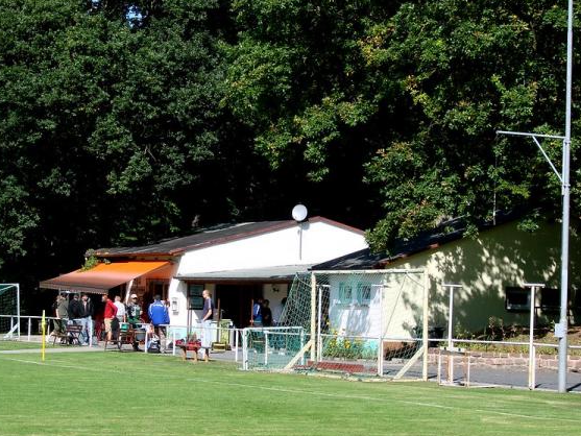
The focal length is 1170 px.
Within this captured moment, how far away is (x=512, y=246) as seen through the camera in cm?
3846

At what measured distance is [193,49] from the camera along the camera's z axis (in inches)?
1982

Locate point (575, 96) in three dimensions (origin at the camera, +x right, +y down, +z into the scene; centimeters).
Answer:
(805, -343, 3299)

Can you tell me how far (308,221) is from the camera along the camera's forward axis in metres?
44.4

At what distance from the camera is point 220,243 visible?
43.5 m

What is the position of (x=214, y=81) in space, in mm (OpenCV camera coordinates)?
(-3281, -5866, 50187)

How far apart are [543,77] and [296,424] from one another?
1879 centimetres

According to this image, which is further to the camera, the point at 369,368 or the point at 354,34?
the point at 354,34

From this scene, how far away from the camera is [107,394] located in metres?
20.5

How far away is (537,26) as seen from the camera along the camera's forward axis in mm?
32944

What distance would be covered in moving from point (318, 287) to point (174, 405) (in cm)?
1301

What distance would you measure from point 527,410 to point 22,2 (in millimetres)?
37021

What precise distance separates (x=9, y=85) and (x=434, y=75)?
21.5 m

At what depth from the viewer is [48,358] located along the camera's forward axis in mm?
31838

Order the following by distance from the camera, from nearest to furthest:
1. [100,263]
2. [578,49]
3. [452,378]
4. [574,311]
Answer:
[452,378] < [578,49] < [574,311] < [100,263]

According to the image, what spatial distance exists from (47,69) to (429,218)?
2172 cm

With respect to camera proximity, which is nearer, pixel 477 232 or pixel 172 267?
pixel 477 232

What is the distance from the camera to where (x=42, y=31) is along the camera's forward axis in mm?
50196

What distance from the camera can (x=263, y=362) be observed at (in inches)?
1172

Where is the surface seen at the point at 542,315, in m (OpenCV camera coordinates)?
(8.44, 3.26, 39.03)

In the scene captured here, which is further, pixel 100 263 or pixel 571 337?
pixel 100 263

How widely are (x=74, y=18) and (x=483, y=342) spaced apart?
28505 millimetres

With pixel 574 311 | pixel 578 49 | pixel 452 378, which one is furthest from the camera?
pixel 574 311
